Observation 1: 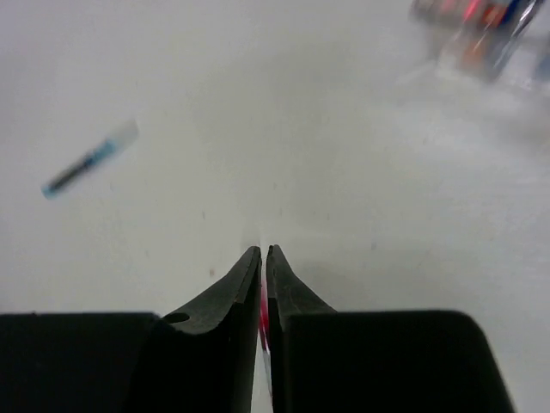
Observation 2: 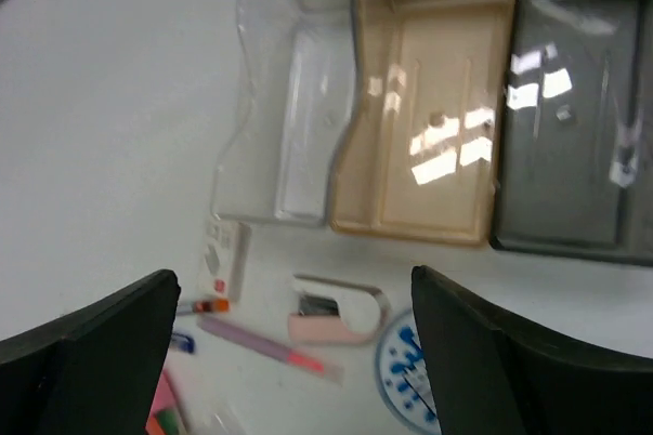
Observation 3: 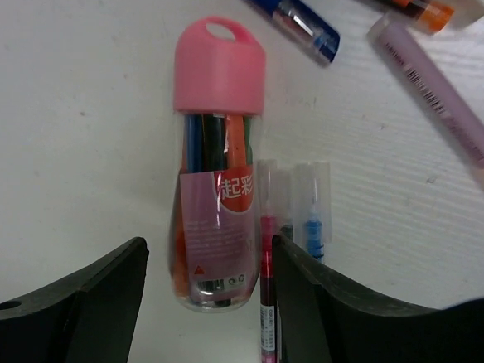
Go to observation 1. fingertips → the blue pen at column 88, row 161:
25.7 cm
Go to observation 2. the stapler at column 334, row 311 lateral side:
right
